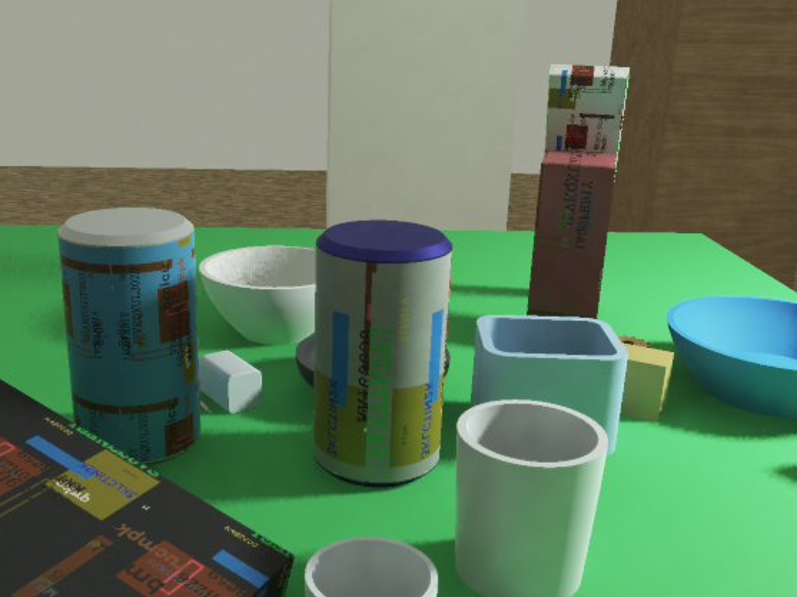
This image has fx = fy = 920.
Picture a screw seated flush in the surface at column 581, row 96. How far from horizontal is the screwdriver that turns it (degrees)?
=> 31 deg.
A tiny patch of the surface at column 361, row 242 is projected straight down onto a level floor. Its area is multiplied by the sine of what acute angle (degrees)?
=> 88 deg.
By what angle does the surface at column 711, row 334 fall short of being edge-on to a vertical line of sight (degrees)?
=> 34 deg.
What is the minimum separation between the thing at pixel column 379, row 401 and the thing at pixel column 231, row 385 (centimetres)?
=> 5.7 cm.
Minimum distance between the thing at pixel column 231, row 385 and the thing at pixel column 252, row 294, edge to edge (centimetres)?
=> 4.5 cm.
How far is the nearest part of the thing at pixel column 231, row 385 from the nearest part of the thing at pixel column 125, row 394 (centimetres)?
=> 2.2 cm.
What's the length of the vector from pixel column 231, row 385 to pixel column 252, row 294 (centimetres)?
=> 8.9 cm.
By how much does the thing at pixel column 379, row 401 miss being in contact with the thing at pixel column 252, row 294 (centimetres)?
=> 11.1 cm.
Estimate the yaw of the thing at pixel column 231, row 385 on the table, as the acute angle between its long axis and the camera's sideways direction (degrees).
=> 52 deg.
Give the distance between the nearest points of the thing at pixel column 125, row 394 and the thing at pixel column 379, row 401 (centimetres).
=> 6.3 cm.
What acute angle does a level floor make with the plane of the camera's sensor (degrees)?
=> 72 deg.
